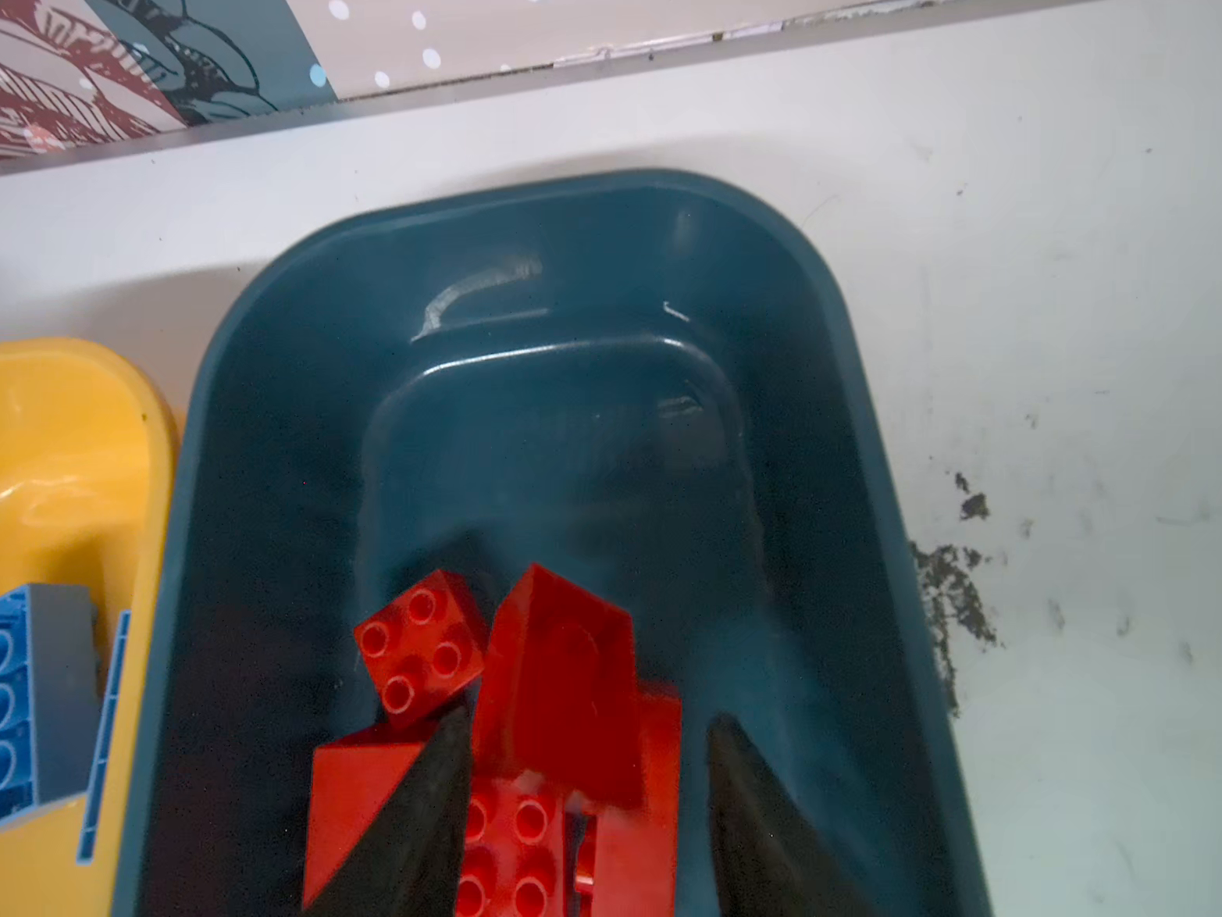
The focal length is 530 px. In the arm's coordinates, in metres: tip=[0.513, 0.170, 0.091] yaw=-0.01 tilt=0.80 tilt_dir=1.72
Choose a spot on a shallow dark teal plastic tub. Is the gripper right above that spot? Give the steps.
Shallow dark teal plastic tub: pixel (557, 375)
Going straight down, the gripper lands at: (622, 693)
Error right in the image ≈ -0.020 m
Error up in the image ≈ 0.100 m
Image right, in the arm's axes = (cos(yaw), sin(yaw)) = (cos(-0.01), sin(-0.01)) = (1.000, -0.010)
Image up, in the arm's axes = (-sin(yaw), cos(yaw)) = (0.010, 1.000)
Move = error right × image right + error up × image up = -0.020 × (1.000, -0.010) + 0.100 × (0.010, 1.000) = (-0.019, 0.100) m
New position = tip + move = (0.513, 0.170) + (-0.019, 0.100) = (0.494, 0.270) m
Length of the move = √((-0.019)² + 0.100²) = 0.102 m
Lined up (within 0.02 m)? 0.102 ≥ 0.02, so no
